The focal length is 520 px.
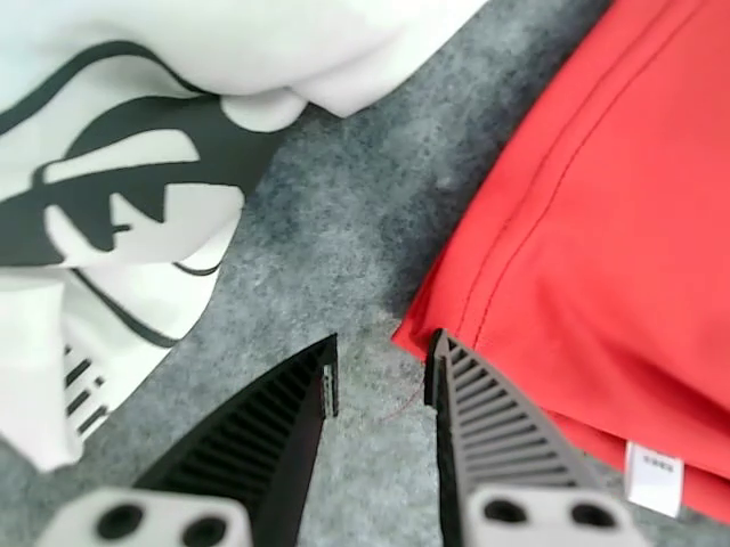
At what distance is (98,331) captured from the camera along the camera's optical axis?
0.439 ft

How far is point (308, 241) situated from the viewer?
0.138 meters

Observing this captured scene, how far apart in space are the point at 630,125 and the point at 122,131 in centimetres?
11.9

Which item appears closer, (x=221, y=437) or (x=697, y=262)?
(x=221, y=437)

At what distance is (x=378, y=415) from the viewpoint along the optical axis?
151 mm

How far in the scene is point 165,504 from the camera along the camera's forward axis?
0.072 m

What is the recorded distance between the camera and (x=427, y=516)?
0.161m

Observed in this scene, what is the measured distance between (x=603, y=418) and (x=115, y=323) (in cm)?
13.2

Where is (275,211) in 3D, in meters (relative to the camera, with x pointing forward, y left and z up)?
(0.136, 0.021, 0.015)

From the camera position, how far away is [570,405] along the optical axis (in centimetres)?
14.2

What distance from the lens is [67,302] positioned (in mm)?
130

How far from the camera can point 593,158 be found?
5.02 inches

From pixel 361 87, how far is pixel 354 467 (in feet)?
0.352

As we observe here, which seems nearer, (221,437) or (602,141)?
(221,437)

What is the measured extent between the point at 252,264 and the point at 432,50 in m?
0.069

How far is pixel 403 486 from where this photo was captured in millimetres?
159

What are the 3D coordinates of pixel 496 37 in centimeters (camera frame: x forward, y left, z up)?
(12.6, -3.4, 5.6)

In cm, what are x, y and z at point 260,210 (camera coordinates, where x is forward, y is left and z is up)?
(13.5, 2.5, 1.6)

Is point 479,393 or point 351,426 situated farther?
point 351,426

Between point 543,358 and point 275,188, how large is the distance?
3.35 inches
